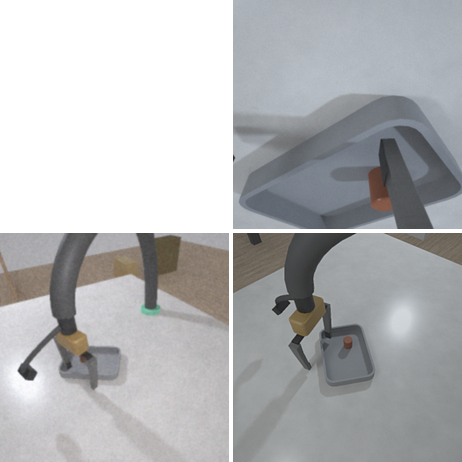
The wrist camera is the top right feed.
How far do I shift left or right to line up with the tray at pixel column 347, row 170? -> Right by 3 cm.
